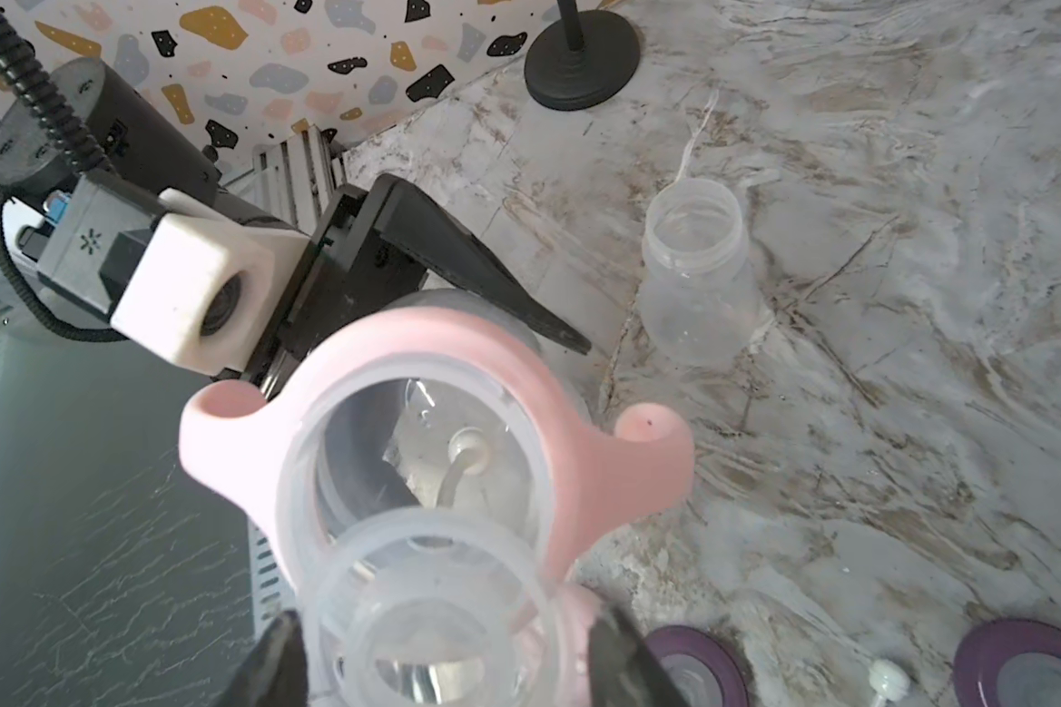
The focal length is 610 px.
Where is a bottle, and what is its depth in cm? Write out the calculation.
Pixel: (701, 307)
Edge pixels: (639, 290), (750, 260)
Size in pixels = √((750 − 639)² + (290 − 260)²) = 115 px
Physical size ≈ 6.8 cm
Distance = focal length × physical size ÷ size in pixels = 610 × 6.8 ÷ 115 = 36.1 cm
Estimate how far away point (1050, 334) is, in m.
0.380
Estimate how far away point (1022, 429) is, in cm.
36.4
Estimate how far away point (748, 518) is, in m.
0.396
